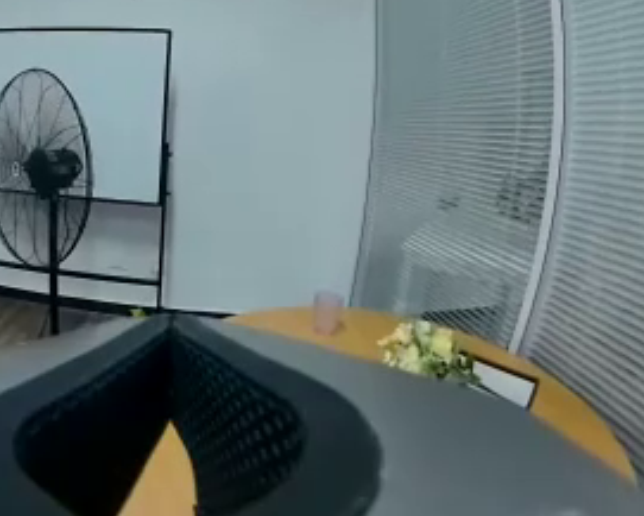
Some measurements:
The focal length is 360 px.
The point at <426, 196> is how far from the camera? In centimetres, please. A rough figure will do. 157 centimetres
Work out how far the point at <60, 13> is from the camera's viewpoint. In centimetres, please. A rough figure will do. 138 centimetres
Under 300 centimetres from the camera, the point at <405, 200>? Yep
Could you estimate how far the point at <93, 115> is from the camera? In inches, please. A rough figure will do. 57 inches
